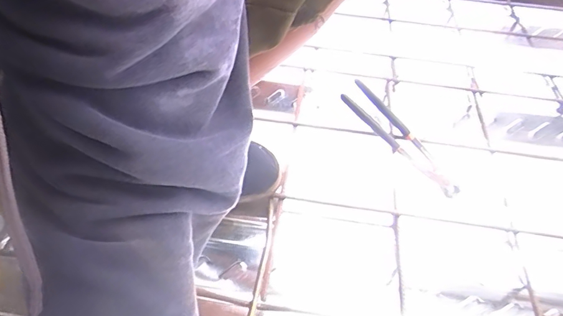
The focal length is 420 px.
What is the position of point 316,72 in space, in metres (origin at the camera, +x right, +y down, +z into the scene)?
(0.063, -0.153, 0.752)

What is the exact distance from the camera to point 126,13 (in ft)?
0.56

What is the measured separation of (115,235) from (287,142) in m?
0.46

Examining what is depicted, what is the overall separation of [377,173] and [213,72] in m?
0.48

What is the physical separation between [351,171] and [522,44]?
530 mm

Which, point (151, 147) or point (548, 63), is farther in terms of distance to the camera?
point (548, 63)

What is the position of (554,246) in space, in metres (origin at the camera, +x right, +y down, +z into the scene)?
(0.350, 0.113, 0.539)

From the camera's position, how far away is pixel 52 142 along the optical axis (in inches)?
8.01

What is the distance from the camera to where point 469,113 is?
28.97 inches

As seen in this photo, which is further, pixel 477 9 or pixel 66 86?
pixel 477 9

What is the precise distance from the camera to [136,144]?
0.20 m

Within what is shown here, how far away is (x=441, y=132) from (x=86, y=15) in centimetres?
67.4

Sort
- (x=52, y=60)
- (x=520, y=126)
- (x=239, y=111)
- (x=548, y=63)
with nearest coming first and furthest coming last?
(x=52, y=60) → (x=239, y=111) → (x=520, y=126) → (x=548, y=63)

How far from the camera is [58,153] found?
0.677ft

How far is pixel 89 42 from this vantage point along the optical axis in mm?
173

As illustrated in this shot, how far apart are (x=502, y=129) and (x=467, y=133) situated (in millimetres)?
59

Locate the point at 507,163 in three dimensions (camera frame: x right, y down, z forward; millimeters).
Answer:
(330, 8, 614)

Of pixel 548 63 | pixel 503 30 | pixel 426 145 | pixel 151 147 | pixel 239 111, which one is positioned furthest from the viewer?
pixel 548 63

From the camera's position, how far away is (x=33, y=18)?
16.5 centimetres

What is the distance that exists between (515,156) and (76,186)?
23.85 inches

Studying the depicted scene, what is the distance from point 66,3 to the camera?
0.532 ft

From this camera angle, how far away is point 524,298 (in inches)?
20.06

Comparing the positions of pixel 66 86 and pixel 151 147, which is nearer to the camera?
pixel 66 86
